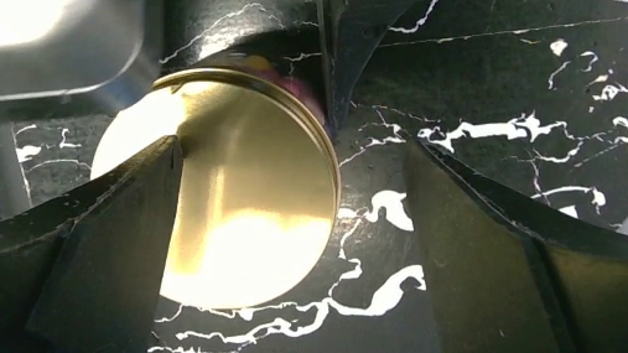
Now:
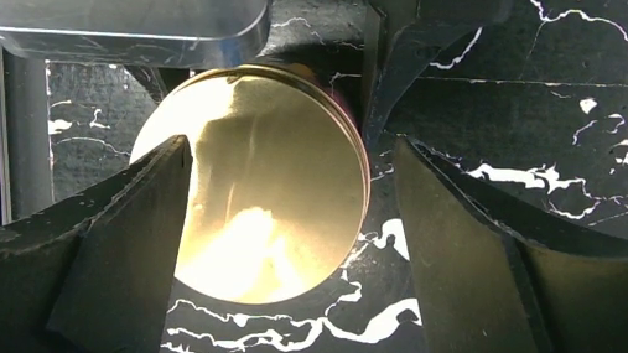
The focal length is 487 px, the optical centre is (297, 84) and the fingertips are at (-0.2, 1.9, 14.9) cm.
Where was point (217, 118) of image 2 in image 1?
[178, 125]
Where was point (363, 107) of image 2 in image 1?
[325, 90]
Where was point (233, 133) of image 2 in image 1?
[197, 138]
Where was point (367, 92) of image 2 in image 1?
[325, 75]
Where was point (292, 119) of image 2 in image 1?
[250, 118]
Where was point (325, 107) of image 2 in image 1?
[279, 102]
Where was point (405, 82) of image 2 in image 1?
[360, 61]
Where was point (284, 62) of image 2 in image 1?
[241, 56]
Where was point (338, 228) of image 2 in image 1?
[321, 216]
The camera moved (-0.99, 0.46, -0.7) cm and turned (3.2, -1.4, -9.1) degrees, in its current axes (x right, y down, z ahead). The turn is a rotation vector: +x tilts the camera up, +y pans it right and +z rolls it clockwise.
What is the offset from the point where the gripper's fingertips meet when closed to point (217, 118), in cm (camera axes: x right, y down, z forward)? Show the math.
In image 1: (178, 125)
Lens distortion: small
With the camera's turn undone = (178, 125) rotated by (-3.2, 1.4, 9.1) degrees = (183, 134)
Disparity in x = 183 - 217 = -34 px
Pixels from centre = 183 - 297 = -114 px
Depth = (focal length * move right - pixels from centre * move ahead) / disparity = (487 * (-0.99) - (-114) * (-0.7)) / (-34) = (-482.13 - 79.8) / (-34) = -561.93 / (-34) = 16.5 cm
Right of the camera = (x - centre x) * depth / focal length = (217 - 297) * 16.5 / 487 = -2.7 cm
Down from the camera = (y - centre y) * depth / focal length = (118 - 84) * 16.5 / 487 = 1.2 cm
Offset = (right, down, depth) - fingertips = (-2.7, 1.2, 16.5) - (-0.2, 1.9, 14.9) = (-2.5, -0.7, 1.6) cm
Is that point where the fingertips would close? no
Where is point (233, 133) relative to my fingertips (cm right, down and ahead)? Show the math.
In image 1: (197, 138)
Lens distortion: small
With the camera's turn undone = (197, 138) rotated by (-3.2, 1.4, 9.1) degrees = (199, 150)
Disparity in x = 199 - 233 = -34 px
Pixels from centre = 199 - 297 = -98 px
Depth = (focal length * move right - pixels from centre * move ahead) / disparity = (487 * (-0.99) - (-98) * (-0.7)) / (-34) = (-482.13 - 68.6) / (-34) = -550.73 / (-34) = 16.2 cm
Right of the camera = (x - centre x) * depth / focal length = (233 - 297) * 16.2 / 487 = -2.1 cm
Down from the camera = (y - centre y) * depth / focal length = (133 - 84) * 16.2 / 487 = 1.6 cm
Offset = (right, down, depth) - fingertips = (-2.1, 1.6, 16.2) - (-0.2, 1.9, 14.9) = (-1.9, -0.3, 1.3) cm
Is that point where the fingertips would close? maybe
